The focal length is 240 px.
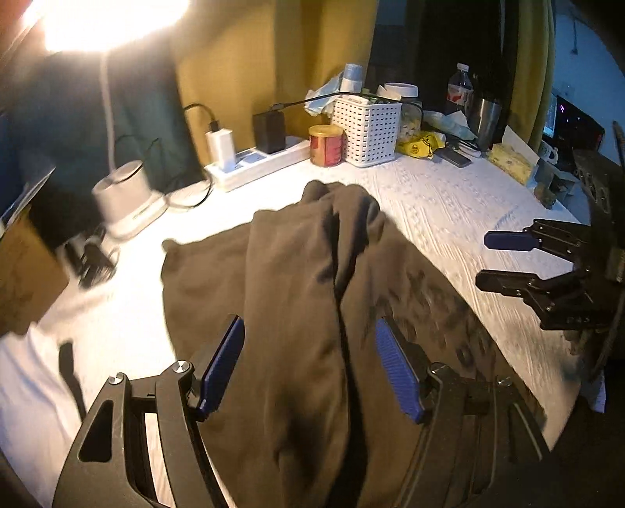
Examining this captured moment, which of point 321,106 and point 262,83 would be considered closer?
point 262,83

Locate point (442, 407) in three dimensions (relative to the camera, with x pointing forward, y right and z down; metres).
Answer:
(0.053, 0.039, 0.044)

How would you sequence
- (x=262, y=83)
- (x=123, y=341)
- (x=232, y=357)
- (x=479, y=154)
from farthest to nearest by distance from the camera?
(x=479, y=154)
(x=262, y=83)
(x=123, y=341)
(x=232, y=357)

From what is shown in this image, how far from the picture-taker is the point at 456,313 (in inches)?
6.87

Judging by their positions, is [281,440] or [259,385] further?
[259,385]

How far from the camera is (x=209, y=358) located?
0.078 m

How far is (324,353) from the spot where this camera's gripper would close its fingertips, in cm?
3.9

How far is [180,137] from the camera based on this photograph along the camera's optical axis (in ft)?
0.988

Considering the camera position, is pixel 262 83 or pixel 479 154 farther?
pixel 479 154

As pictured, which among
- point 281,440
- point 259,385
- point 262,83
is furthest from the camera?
point 262,83

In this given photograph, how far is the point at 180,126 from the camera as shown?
28.8cm

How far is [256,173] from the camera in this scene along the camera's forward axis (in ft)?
1.132

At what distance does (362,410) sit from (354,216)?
17.4 cm

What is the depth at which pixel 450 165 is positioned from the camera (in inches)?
15.76

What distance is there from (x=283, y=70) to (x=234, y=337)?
1.311 feet

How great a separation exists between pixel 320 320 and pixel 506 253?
27.9 centimetres

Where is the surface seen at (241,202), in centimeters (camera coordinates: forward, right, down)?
(31.4, -9.4, -7.6)

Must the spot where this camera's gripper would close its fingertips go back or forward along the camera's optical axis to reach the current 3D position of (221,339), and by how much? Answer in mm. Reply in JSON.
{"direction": "back", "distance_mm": 41}

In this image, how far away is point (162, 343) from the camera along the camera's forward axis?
17.5 cm

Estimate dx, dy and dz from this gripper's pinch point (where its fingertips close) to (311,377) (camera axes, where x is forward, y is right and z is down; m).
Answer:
(0.016, 0.001, 0.044)

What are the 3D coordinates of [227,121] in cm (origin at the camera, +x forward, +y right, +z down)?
(31.7, -12.8, -21.4)

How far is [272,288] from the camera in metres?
0.192

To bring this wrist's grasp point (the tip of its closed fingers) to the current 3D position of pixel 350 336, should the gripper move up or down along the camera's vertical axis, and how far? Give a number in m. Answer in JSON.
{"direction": "down", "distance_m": 0.023}

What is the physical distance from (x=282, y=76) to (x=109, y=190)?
0.317 meters

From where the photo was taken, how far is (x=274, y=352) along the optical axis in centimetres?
16.0

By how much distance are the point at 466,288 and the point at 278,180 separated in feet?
0.972

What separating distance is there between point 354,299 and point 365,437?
10.8 centimetres
